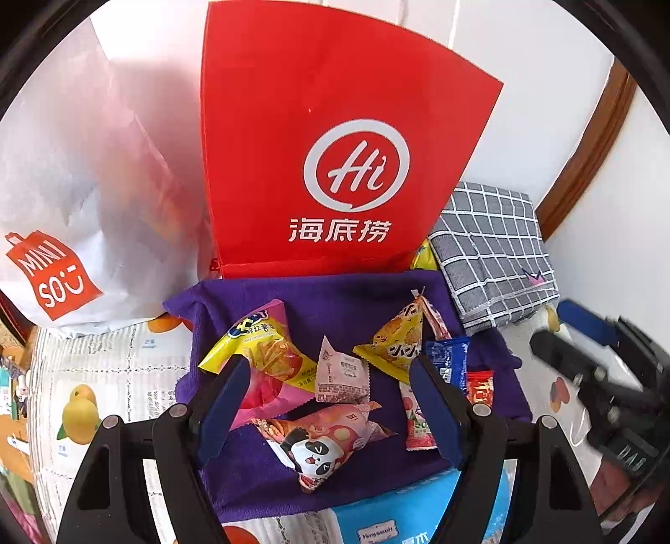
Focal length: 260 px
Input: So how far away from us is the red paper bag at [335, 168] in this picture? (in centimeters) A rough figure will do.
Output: 17cm
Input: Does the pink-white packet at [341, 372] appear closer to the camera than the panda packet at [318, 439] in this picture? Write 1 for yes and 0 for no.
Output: 0
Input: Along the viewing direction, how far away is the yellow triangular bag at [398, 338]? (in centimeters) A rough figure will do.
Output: 23cm
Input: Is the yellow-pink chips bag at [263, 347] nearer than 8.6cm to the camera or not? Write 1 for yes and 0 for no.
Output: 0
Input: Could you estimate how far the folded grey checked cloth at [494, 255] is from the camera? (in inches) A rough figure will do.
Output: 13in
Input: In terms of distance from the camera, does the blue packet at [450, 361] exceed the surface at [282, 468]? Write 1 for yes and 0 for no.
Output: 1
